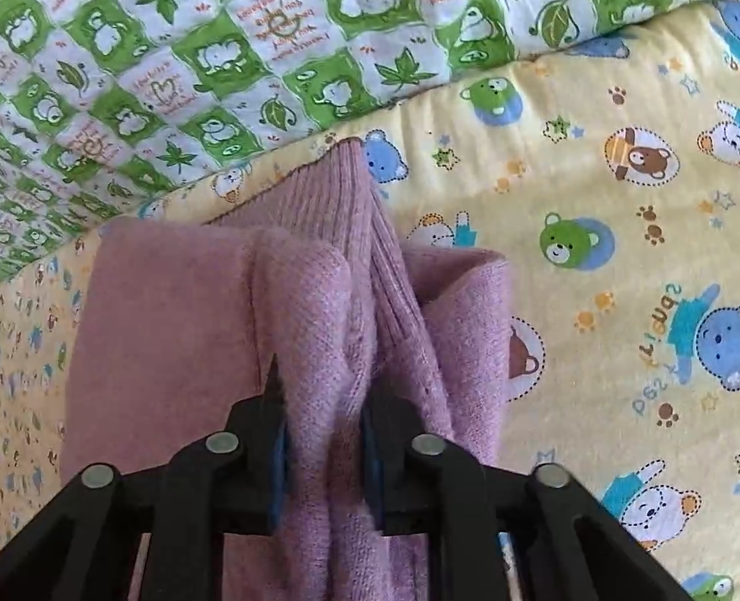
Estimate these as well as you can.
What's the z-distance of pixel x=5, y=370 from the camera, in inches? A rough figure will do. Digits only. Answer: 16
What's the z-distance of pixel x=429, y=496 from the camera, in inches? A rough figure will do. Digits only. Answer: 3
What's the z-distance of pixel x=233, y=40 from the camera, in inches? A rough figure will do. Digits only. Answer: 6
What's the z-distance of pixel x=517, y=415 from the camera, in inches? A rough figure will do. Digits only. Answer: 5
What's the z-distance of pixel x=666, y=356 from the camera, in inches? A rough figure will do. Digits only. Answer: 4
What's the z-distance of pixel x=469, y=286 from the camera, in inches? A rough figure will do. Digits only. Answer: 5
